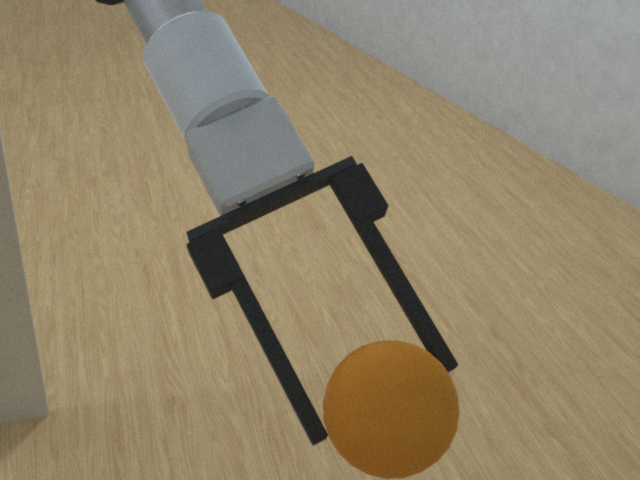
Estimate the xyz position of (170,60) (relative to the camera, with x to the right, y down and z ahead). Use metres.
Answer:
(-0.080, -0.097, 0.430)

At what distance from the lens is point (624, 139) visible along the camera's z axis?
112.44 inches

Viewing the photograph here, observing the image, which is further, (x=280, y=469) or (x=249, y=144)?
(x=280, y=469)

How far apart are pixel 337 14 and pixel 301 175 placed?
4.272 meters

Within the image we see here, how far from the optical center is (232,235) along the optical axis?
2.585m

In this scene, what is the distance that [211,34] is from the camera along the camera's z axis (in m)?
0.433

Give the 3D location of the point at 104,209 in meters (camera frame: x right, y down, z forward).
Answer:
(-0.727, -0.103, 2.696)

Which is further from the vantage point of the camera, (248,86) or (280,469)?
(280,469)

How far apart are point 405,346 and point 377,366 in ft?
0.065

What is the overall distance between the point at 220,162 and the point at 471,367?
5.727 ft

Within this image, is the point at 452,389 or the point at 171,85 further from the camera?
the point at 171,85

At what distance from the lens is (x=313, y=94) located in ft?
12.220

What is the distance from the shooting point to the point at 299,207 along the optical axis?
2.768 meters

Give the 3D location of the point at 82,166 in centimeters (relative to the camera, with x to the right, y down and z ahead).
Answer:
(-88.3, -27.3, 297.0)

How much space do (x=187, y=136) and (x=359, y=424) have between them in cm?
17.5

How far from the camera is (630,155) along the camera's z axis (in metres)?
2.847

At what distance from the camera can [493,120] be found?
3.481m

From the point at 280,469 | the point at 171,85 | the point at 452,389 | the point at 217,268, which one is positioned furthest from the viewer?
the point at 280,469

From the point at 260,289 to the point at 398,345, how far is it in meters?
1.964

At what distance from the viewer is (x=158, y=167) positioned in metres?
2.991

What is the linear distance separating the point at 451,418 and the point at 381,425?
1.37 inches

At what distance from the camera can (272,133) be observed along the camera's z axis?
423mm

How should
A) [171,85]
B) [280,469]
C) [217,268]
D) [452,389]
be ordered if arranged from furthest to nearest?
[280,469] → [171,85] → [217,268] → [452,389]
